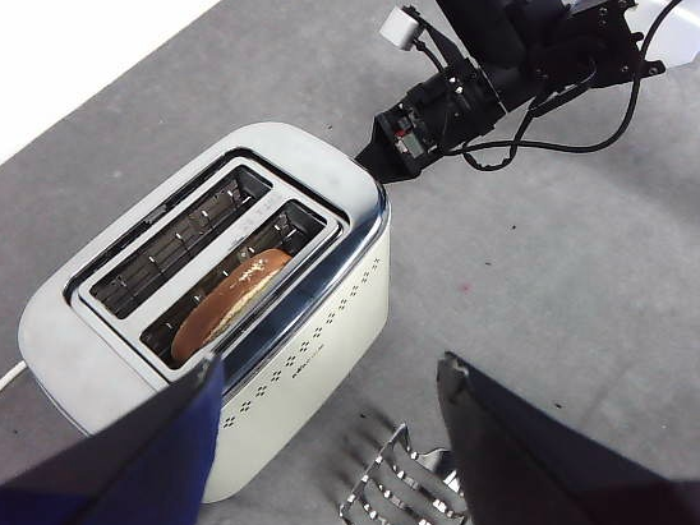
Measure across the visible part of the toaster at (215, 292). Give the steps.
Physical size ≈ 21.5 cm
Edges: (131, 209), (324, 401)
Apparent size = √((324 - 131)² + (401 - 209)²) = 272 px
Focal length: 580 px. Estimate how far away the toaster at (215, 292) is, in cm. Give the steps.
Distance from the camera = focal length × physical size / apparent size = 580 × 21.5 / 272 = 45.8 cm
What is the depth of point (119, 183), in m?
0.661
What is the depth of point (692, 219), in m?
0.584
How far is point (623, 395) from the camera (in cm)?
49.8
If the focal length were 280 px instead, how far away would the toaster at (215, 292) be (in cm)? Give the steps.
Distance from the camera = focal length × physical size / apparent size = 280 × 21.5 / 272 = 22.1 cm
